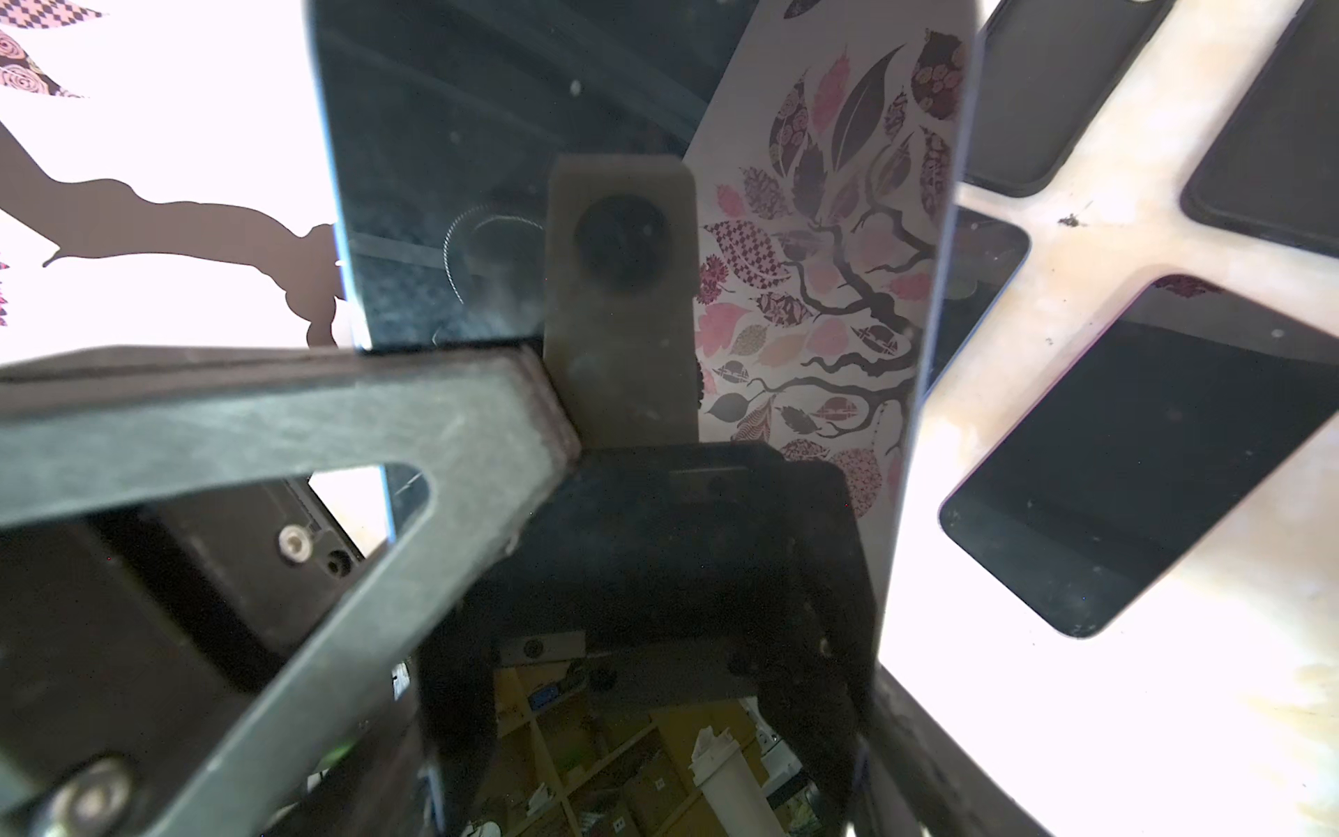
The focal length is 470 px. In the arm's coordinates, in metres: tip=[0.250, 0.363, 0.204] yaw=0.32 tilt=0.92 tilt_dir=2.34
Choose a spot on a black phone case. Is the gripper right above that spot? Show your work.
Black phone case: at (1062, 47)
Where the gripper would land: (818, 604)
Offset right in the image ≈ 0.160 m
Offset up in the image ≈ 0.262 m
Image right, in the arm's axes = (cos(yaw), sin(yaw)) = (cos(0.32), sin(0.32)) = (0.949, 0.315)
Image up, in the arm's axes = (-sin(yaw), cos(yaw)) = (-0.315, 0.949)
Move = offset right × image right + offset up × image up = 0.160 × (0.949, 0.315) + 0.262 × (-0.315, 0.949) = (0.069, 0.299) m
Goal = tip + move = (0.250, 0.363) + (0.069, 0.299) = (0.319, 0.662) m
Distance to move = √(0.069² + 0.299²) = 0.307 m
Lined up (within 0.02 m)? 0.307 ≥ 0.02, so no
